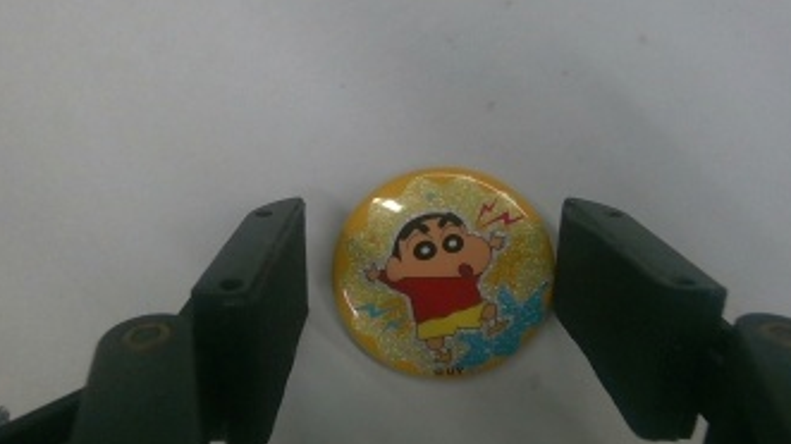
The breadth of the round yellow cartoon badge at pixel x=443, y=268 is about 4.2 cm.
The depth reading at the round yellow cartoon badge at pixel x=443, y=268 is 10.0 cm.
